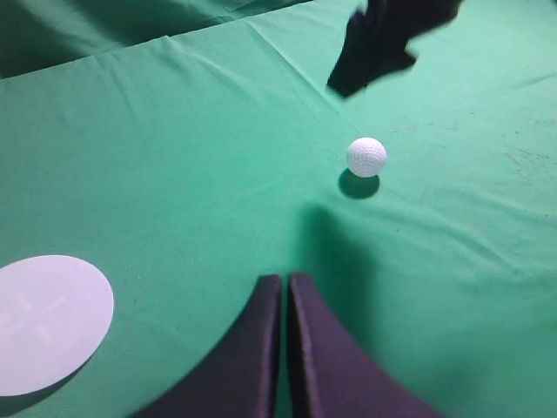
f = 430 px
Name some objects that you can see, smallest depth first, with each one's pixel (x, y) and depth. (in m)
white round plate: [56, 311]; 0.343 m
white golf ball: [366, 157]; 0.416 m

